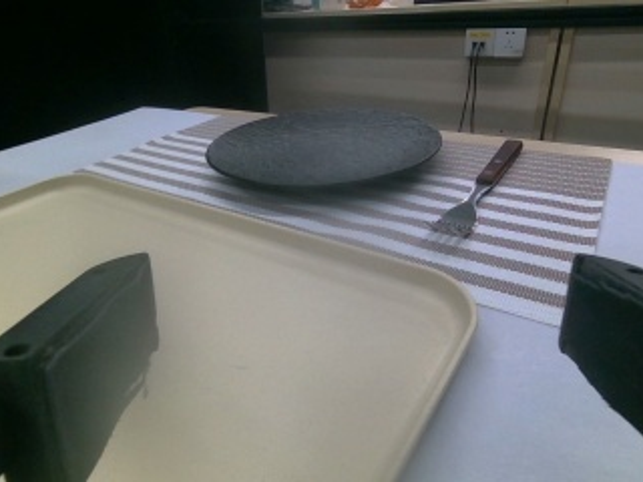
(1) How far do you reckon point x=139, y=19 is from point x=49, y=173, in millimetres?
Solution: 651
(2) How far into the scene is point x=260, y=77, counting from the camera, in millimetres?
Solution: 1377
(3) How far does point x=507, y=328 lie from the point of view of this shot, in millimetres?
Solution: 201
(4) distance camera point x=292, y=235
Report lengths in millimetres.
Solution: 270
(5) Which is closest to the camera between point x=193, y=308 and point x=49, y=173?
Solution: point x=193, y=308
